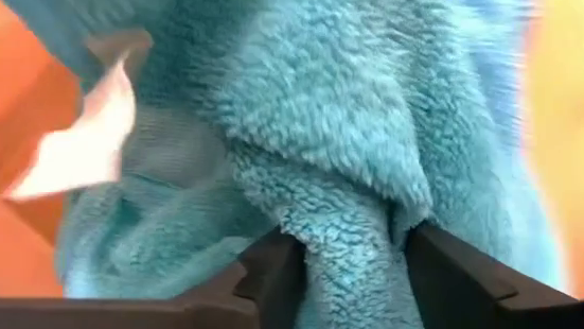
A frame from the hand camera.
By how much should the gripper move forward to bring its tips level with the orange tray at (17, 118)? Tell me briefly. Approx. 0.7 cm.
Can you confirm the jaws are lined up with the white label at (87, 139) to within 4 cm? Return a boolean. false
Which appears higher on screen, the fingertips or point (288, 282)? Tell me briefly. The fingertips are higher in the image.
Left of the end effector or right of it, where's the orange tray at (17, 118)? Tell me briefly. Easy: left.
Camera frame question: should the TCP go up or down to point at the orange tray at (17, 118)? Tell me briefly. Up, as the camera sees it.
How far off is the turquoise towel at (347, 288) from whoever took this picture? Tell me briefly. 8.6 cm or so.
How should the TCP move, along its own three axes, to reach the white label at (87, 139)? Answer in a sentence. You'd move 8.6 cm left, 2.9 cm up and 0.8 cm forward.
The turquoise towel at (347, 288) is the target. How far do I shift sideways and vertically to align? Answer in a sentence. Shift it 0.5 cm left and 0.1 cm down.
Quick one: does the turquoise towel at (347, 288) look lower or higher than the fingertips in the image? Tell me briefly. The turquoise towel at (347, 288) is lower in the image.
